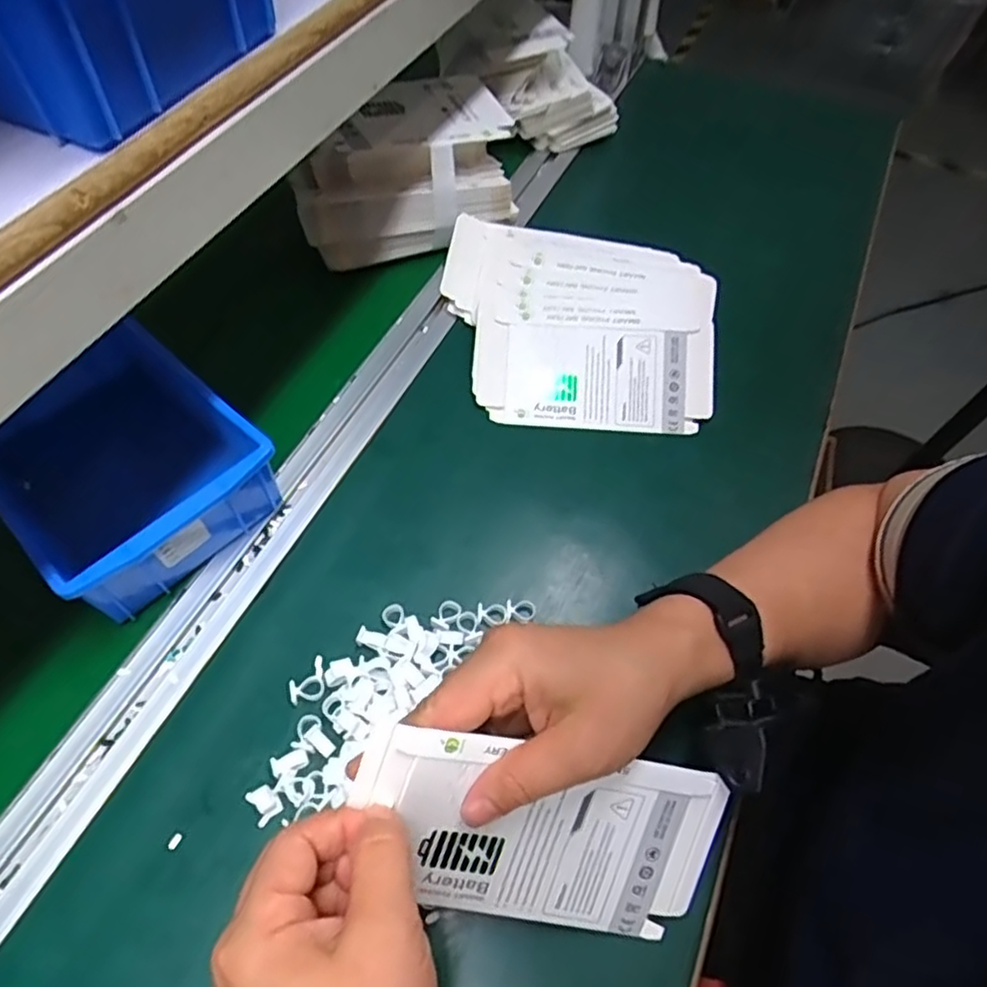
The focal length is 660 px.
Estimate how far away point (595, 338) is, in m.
0.50
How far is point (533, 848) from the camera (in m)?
0.29
